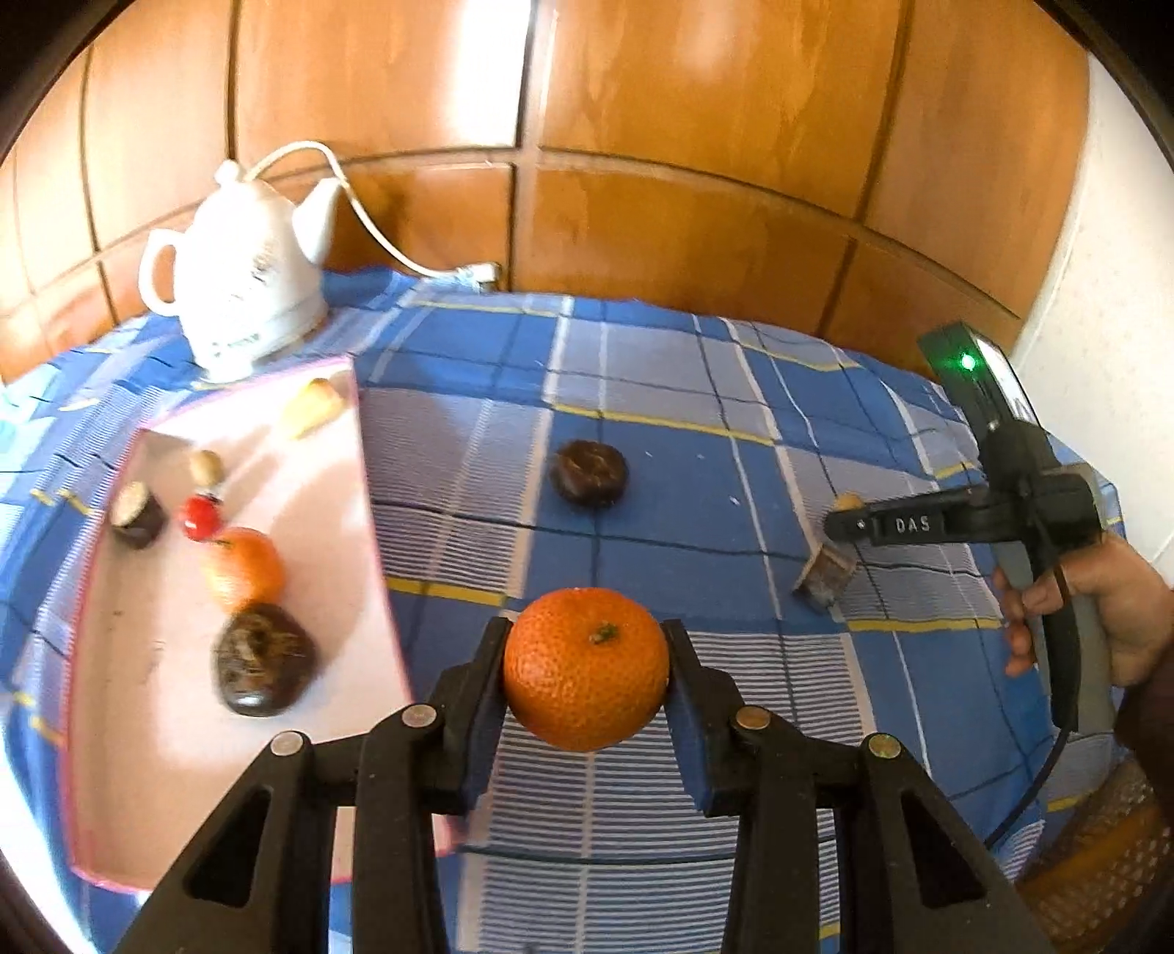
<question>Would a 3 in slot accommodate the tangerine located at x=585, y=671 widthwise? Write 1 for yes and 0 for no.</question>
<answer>1</answer>
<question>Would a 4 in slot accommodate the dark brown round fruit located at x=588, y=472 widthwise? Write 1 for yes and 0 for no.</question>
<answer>1</answer>
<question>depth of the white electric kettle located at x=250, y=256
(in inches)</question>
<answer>9.9</answer>
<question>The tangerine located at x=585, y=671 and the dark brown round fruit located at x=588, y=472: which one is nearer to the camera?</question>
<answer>tangerine</answer>
